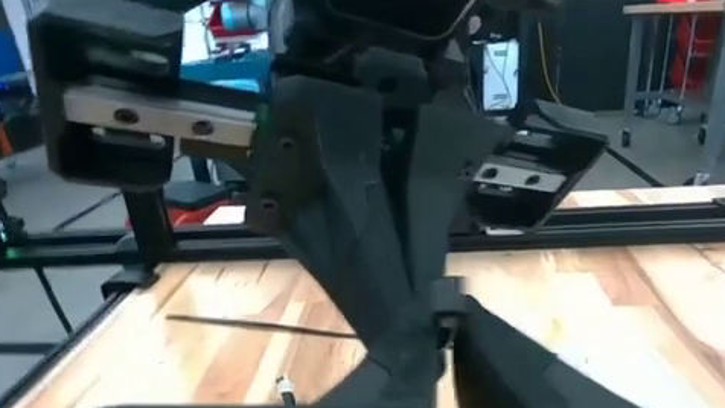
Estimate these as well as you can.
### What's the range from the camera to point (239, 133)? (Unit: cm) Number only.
14.8

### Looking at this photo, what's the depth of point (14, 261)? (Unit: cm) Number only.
63.8

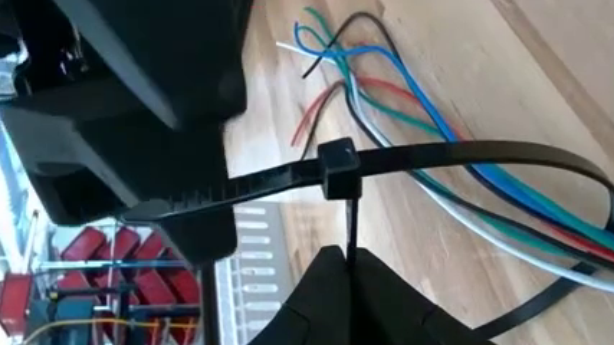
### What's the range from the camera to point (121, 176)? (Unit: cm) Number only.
10.0

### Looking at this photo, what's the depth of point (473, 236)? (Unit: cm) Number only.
14.2

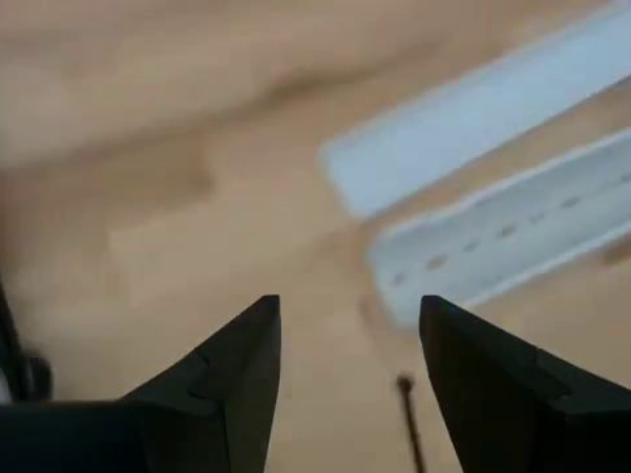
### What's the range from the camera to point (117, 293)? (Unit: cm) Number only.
22.9

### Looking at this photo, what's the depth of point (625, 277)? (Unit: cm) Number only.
25.7

